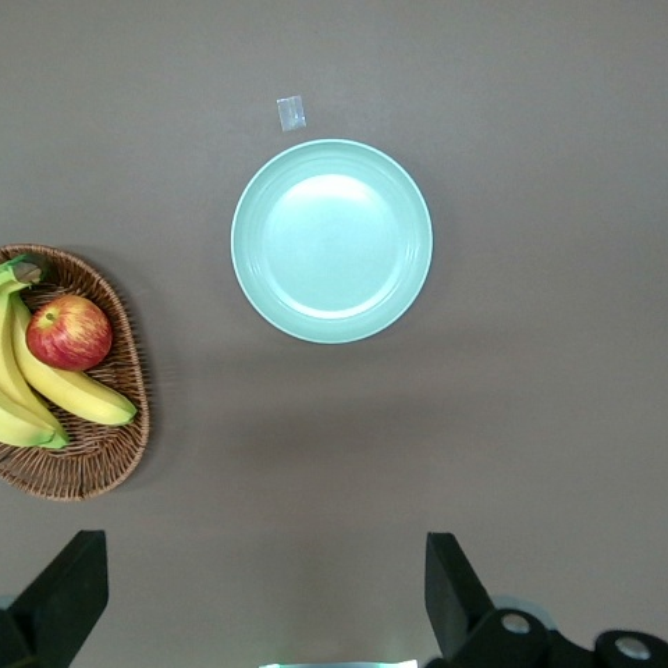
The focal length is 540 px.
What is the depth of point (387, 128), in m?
0.52
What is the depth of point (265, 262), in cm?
54.6
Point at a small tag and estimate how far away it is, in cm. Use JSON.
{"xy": [291, 113], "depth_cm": 52.4}
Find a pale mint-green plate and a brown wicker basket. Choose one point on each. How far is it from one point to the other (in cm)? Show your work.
Pale mint-green plate: at (333, 240), depth ≈ 54.3 cm
Brown wicker basket: at (63, 466), depth ≈ 59.9 cm
Gap in the image plane ≈ 38.4 cm
Depth gap = 59.9 - 54.3 = 5.6 cm
Distance = sqrt(gap in the image plane^2 + depth gap^2) = sqrt(38.4^2 + 5.6^2) = 38.8 cm
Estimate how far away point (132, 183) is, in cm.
54.4
